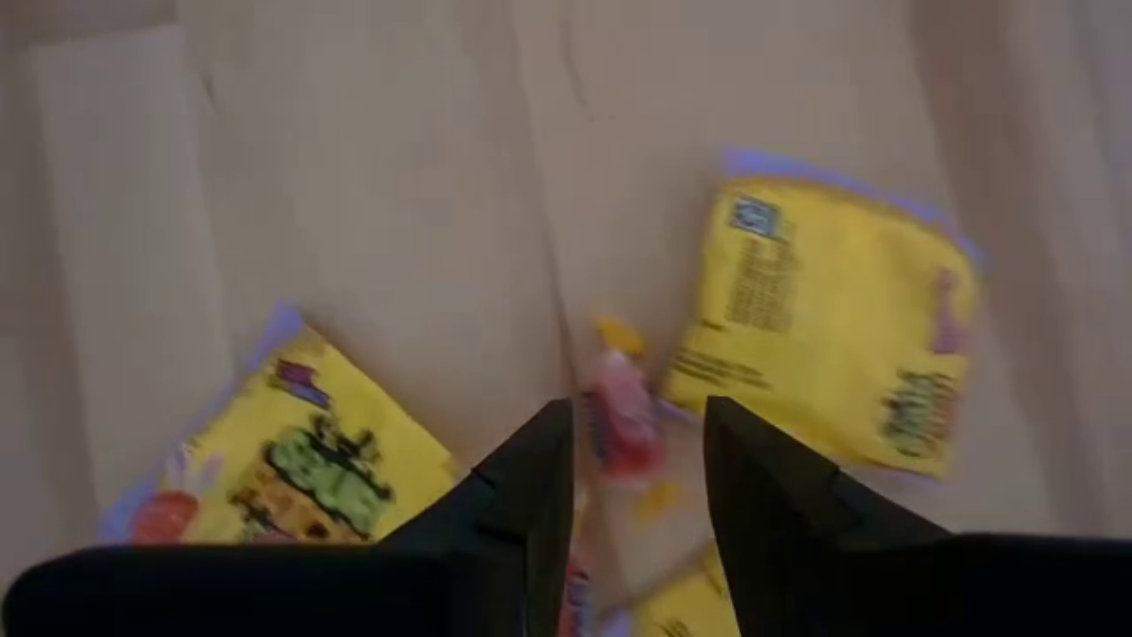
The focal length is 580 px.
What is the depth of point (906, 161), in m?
0.161
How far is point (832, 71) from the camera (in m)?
0.161
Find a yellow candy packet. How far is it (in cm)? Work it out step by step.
Position in the image: (832, 328)
Endpoints: (702, 277), (965, 353)
Span in pixels = sqrt((965 - 702)**2 + (353 - 277)**2) = 274 px
Physical span ~ 7.3 cm
Depth = focal length * physical span / span in pixels = 580 * 7.3 / 274 = 15.5 cm
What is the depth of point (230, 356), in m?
0.156
